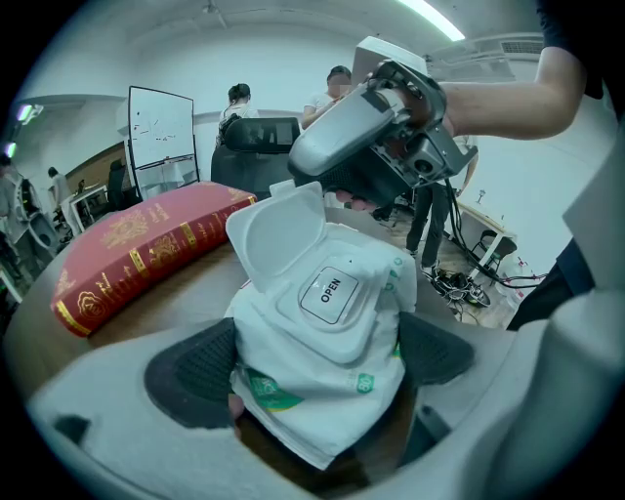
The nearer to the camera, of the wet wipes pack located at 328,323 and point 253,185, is the wet wipes pack located at 328,323.
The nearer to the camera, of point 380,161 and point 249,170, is point 380,161.
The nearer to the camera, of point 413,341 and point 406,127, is point 413,341.
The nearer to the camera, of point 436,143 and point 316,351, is point 316,351.
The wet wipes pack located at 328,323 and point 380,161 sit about one hundred sixty-two millimetres from each other.
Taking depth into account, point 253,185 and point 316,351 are six hundred eighty-one millimetres apart.
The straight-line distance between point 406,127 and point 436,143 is thirty-four millimetres.
